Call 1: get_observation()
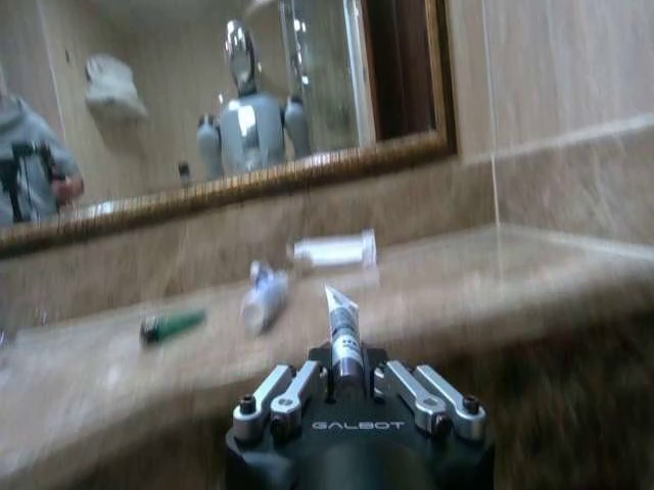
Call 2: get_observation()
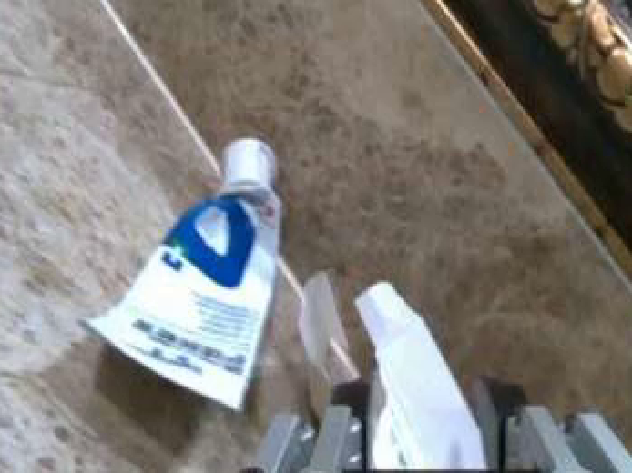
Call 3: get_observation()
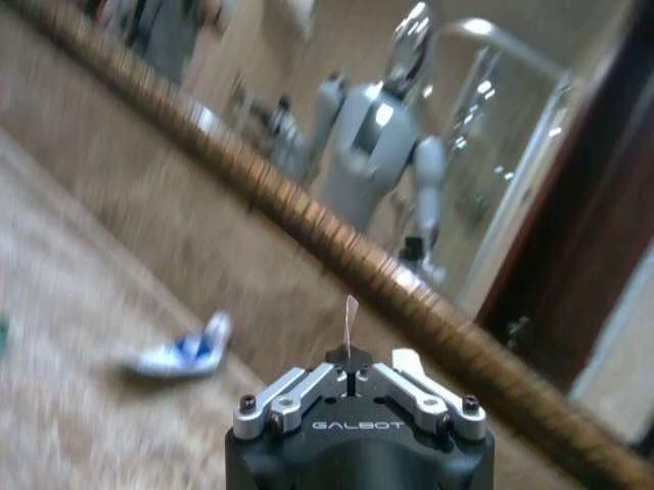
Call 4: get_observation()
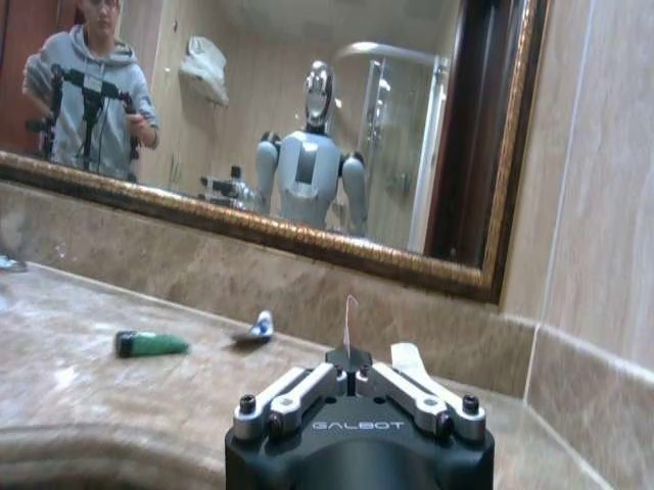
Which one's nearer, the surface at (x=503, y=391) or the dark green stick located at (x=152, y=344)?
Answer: The dark green stick located at (x=152, y=344).
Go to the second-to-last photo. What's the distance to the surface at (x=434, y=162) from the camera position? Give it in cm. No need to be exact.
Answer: 114 cm.
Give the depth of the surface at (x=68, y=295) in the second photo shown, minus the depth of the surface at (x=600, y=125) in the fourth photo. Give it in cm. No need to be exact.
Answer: -37 cm.
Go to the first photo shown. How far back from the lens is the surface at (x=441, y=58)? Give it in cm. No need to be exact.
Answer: 72 cm.
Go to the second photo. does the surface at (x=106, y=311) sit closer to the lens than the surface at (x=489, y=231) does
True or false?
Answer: True.
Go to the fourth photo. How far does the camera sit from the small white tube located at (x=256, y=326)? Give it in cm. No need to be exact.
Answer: 66 cm.
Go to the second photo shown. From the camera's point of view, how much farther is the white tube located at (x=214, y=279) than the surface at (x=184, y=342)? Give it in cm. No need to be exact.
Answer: 5 cm.
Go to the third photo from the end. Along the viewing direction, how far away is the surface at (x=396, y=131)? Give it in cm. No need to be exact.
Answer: 29 cm.
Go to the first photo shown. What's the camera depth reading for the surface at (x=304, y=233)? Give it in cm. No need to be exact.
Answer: 74 cm.
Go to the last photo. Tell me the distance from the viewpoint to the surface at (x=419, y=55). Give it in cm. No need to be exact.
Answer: 244 cm.
